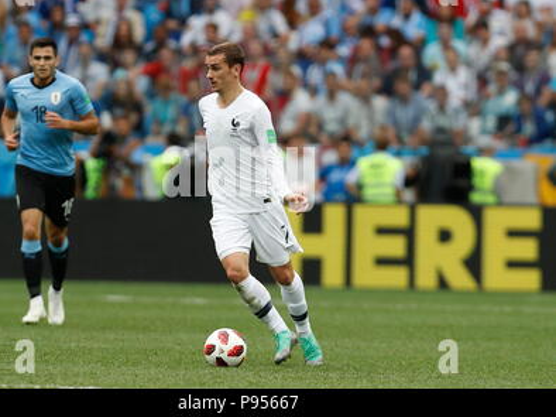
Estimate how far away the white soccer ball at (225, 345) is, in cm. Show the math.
Endpoints: (202, 349), (247, 349)
Real span ≈ 31.5 cm
Span in the image = 247 - 202 = 45 px
Focal length ≈ 1520 px
Distance from the camera = focal length × real span / span in the image = 1520 × 31.5 / 45 = 1064.0 cm
